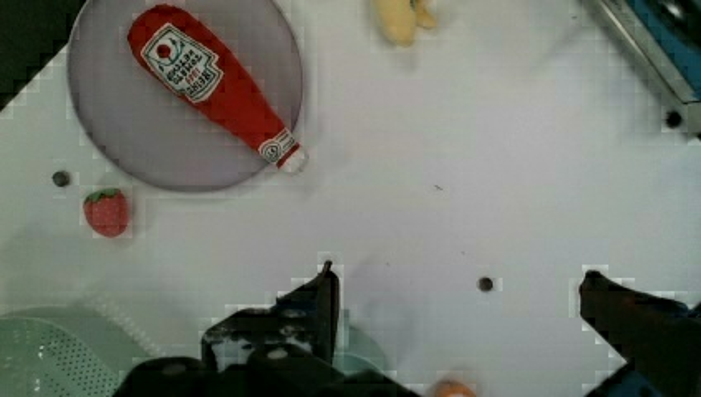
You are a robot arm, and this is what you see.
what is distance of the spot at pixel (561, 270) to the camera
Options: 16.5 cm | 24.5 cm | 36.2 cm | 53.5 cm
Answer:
53.5 cm
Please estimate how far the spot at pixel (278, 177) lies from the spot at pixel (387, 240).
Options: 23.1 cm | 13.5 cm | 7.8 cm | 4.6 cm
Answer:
13.5 cm
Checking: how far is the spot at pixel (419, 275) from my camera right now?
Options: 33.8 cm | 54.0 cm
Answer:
54.0 cm
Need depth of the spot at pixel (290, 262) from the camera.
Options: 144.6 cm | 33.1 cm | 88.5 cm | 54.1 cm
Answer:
54.1 cm
